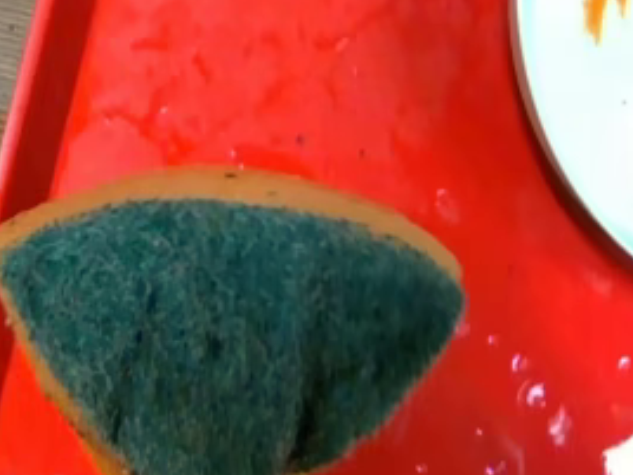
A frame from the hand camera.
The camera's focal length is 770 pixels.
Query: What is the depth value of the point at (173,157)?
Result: 210 millimeters.
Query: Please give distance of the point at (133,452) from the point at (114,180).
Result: Estimated: 138 millimeters.
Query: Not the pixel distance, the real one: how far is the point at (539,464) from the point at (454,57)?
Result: 123 millimeters
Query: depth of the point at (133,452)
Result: Estimated at 78 millimeters.
